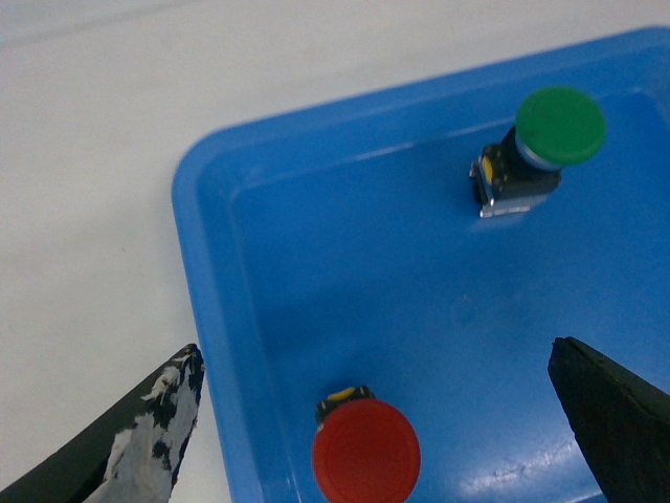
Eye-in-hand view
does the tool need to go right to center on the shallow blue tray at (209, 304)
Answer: No.
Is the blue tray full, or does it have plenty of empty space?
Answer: The blue tray has plenty of empty space.
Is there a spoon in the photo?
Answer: No, there is no spoon in view.
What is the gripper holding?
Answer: Nothing, its jaws are empty.
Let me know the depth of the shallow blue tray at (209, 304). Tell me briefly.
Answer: The shallow blue tray at (209, 304) lies at roughly 8.2 inches from the camera.
